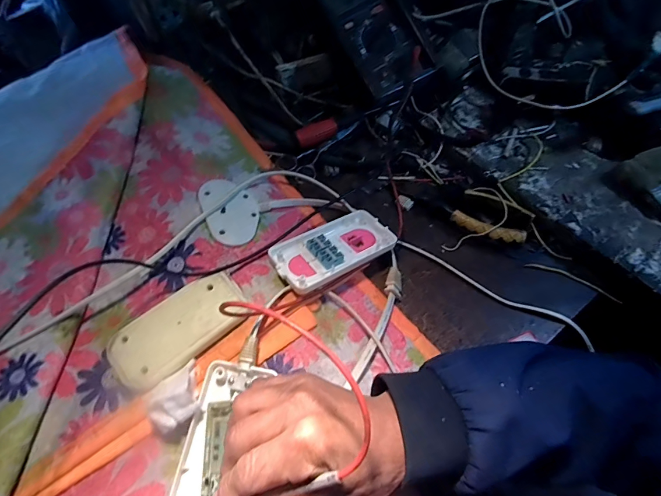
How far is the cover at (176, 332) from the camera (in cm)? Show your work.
Endpoints: (114, 373), (239, 288)
Actual size ~ 12.9 cm
Size in the image = sqrt((239 - 114)**2 + (373 - 288)**2) = 151 px
Focal length ~ 390 px
Distance from the camera = focal length * actual size / size in the image = 390 * 12.9 / 151 = 33.3 cm
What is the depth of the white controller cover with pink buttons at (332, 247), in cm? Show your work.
Endpoints: (281, 279), (386, 226)
Actual size ~ 11.8 cm
Size in the image = sqrt((386 - 281)**2 + (279 - 226)**2) = 118 px
Distance from the camera = focal length * actual size / size in the image = 390 * 11.8 / 118 = 39.0 cm
